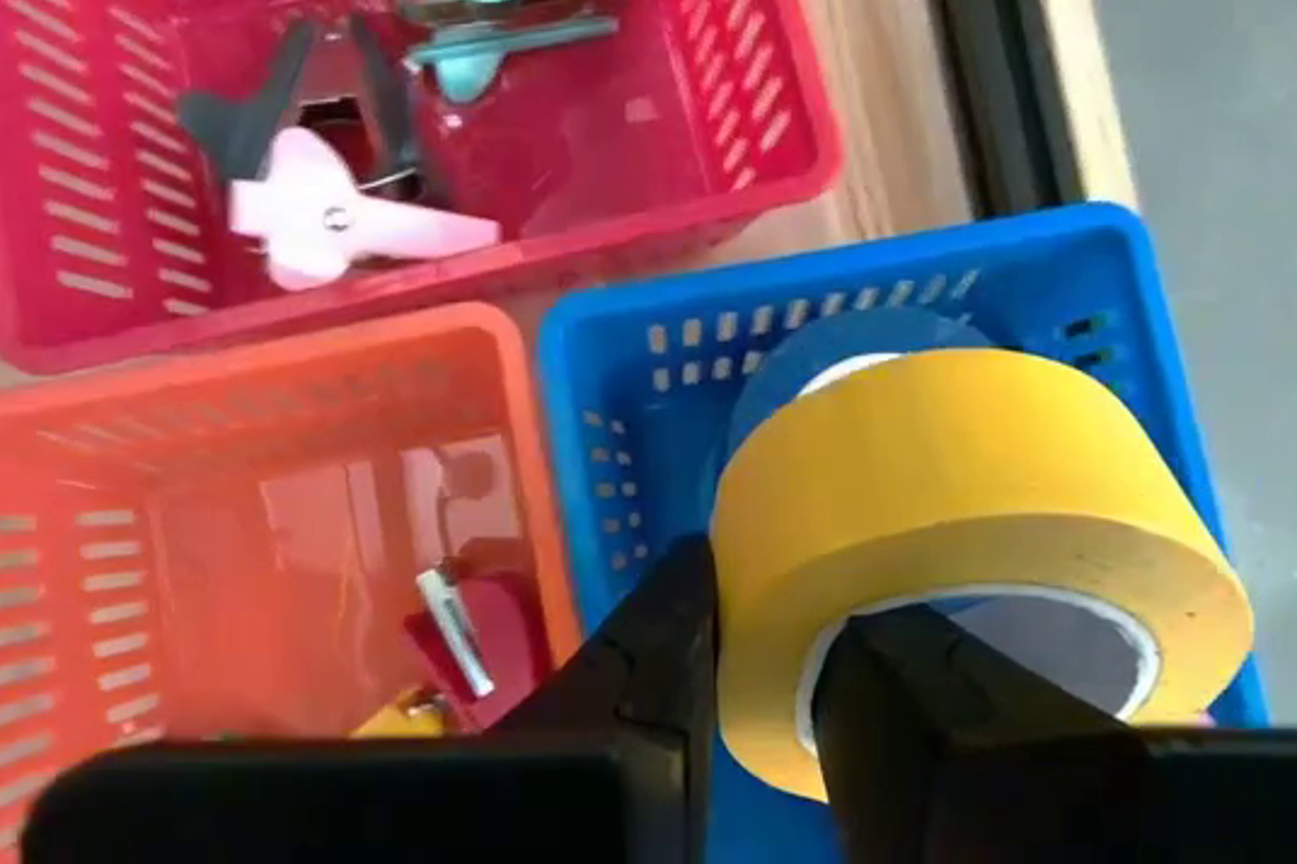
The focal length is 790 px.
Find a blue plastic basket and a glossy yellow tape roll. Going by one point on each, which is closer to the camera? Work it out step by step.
Blue plastic basket: pixel (656, 344), depth: about 15.2 cm
Glossy yellow tape roll: pixel (961, 475), depth: about 7.4 cm
Comparison: 7.4 < 15.2
Answer: glossy yellow tape roll
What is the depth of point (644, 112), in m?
0.20
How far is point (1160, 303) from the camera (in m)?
0.14
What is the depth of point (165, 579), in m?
0.18
